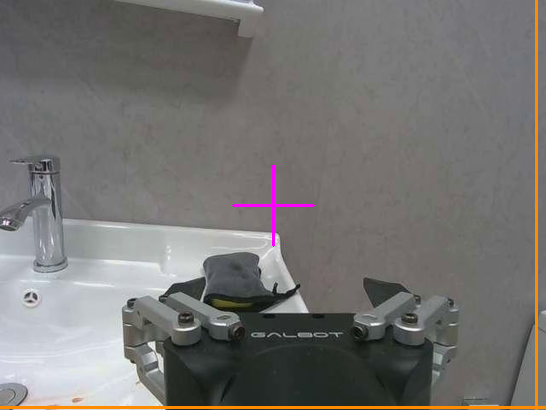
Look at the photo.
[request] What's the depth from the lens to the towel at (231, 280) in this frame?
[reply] About 50.7 cm.
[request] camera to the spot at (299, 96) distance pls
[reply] About 63.9 cm.
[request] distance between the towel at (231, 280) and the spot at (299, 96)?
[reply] About 37.0 cm.
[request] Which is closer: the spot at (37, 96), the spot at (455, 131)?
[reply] The spot at (37, 96).
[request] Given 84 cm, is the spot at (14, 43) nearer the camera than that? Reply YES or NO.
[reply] YES.
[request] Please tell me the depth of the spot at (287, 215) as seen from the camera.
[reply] About 68.7 cm.
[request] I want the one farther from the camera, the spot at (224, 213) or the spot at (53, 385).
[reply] The spot at (224, 213).
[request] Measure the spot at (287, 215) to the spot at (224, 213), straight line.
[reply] About 12.9 cm.
